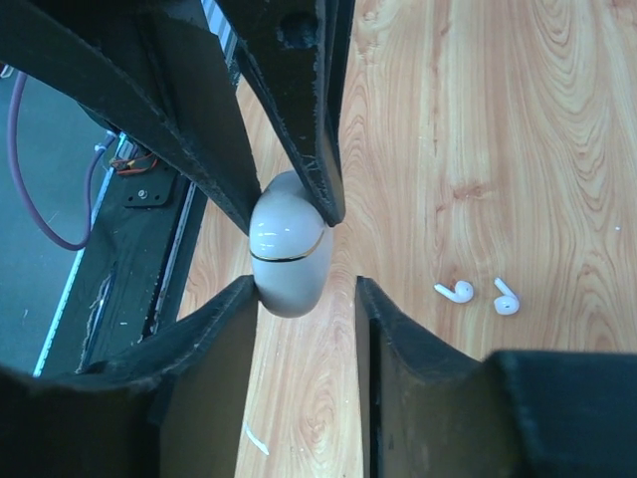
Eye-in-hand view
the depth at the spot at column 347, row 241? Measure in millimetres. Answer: 412 millimetres
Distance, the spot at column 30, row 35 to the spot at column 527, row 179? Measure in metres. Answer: 0.390 metres
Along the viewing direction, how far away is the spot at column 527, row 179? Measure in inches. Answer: 15.0 inches
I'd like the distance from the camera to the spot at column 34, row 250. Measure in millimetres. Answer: 546 millimetres
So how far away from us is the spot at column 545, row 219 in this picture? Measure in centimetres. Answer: 36.1 centimetres
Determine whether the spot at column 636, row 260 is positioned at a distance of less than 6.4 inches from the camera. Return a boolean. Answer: false
